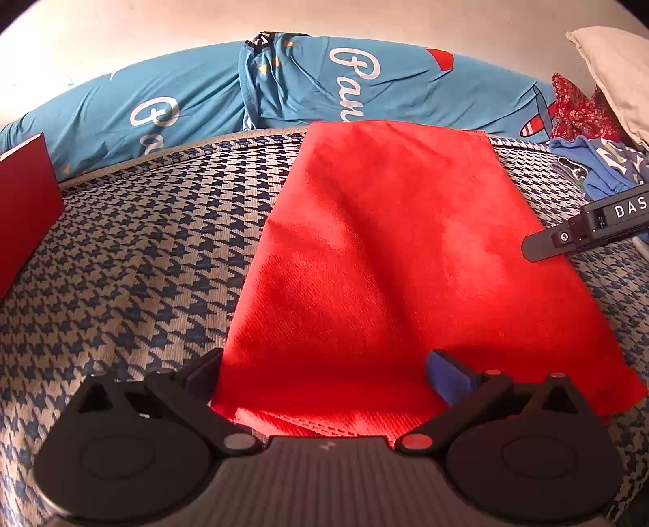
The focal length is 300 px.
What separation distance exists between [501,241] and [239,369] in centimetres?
21.4

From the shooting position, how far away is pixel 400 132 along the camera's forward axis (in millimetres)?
325

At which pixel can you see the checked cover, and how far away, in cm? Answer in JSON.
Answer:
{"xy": [142, 264], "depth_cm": 20.8}

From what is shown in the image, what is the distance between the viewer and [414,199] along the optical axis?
25.1 centimetres

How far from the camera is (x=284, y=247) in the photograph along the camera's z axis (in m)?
0.18

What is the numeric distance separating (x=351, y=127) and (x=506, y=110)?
1.327 feet

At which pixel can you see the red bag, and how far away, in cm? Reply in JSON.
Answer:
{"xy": [406, 251], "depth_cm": 20.7}

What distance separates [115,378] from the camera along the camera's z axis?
0.14m

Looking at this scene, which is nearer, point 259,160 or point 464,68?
point 259,160

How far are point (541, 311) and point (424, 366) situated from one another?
98mm

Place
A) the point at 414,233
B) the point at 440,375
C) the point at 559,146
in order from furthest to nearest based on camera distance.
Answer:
the point at 559,146, the point at 414,233, the point at 440,375

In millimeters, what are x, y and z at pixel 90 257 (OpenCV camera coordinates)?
(-226, -24, 223)

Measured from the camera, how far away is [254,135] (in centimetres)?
38.3

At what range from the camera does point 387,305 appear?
170 mm

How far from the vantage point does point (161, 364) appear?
0.15 meters

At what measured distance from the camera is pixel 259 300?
0.498 ft

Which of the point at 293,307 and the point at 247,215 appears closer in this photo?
the point at 293,307

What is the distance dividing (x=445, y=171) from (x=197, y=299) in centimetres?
26.9

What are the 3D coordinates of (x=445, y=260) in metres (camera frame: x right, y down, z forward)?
(0.085, -0.016, 0.205)
